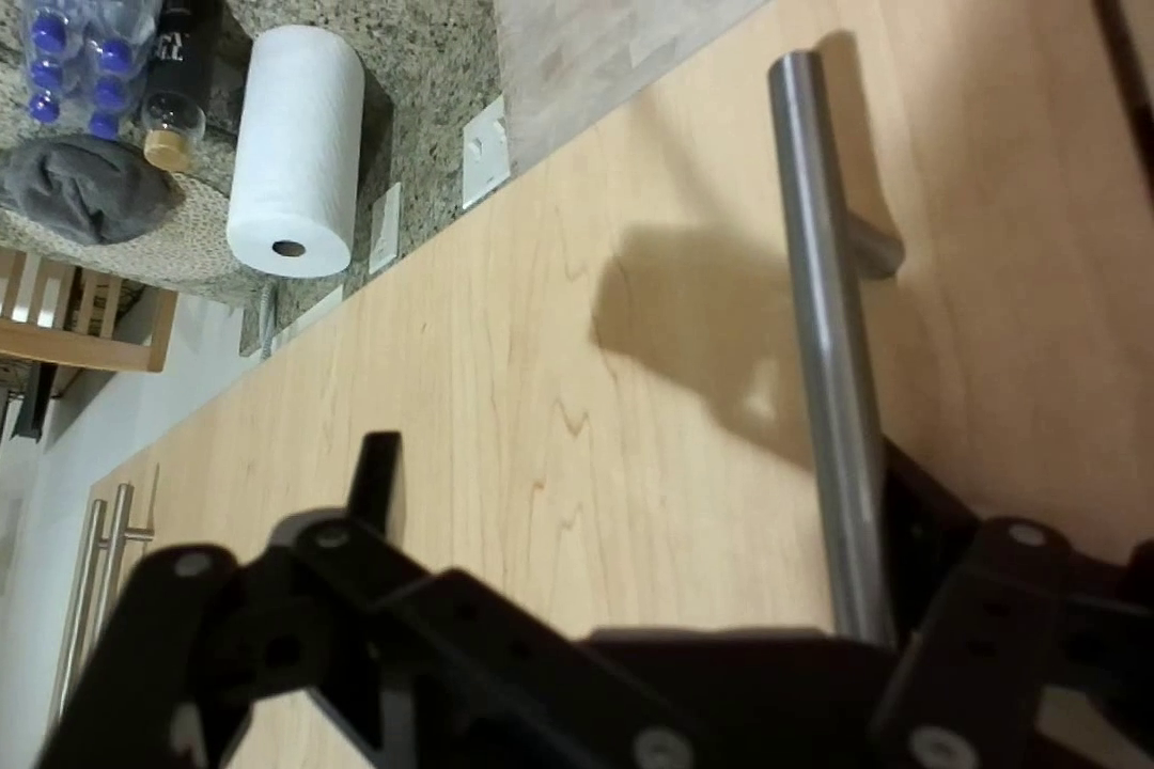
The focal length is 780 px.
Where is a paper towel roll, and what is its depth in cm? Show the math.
Pixel: (292, 201)
Edge pixels: (238, 146), (358, 156)
Size in pixels = sqrt((358 - 238)^2 + (156 - 146)^2) = 120 px
Real size ≈ 14.9 cm
Distance from the camera = focal length * real size / size in pixels = 780 * 14.9 / 120 = 96.8 cm
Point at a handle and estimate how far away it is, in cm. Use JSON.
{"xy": [838, 247], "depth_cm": 14.5}
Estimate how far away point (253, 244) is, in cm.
98.1
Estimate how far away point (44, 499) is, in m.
3.322
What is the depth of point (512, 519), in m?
0.246
